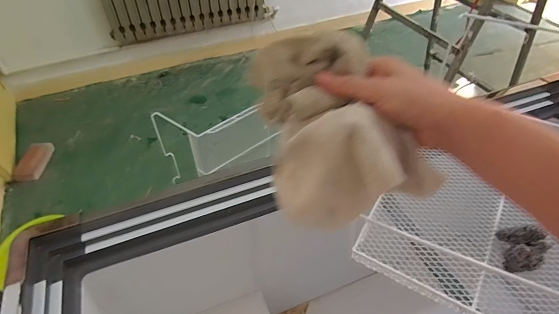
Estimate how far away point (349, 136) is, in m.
0.264
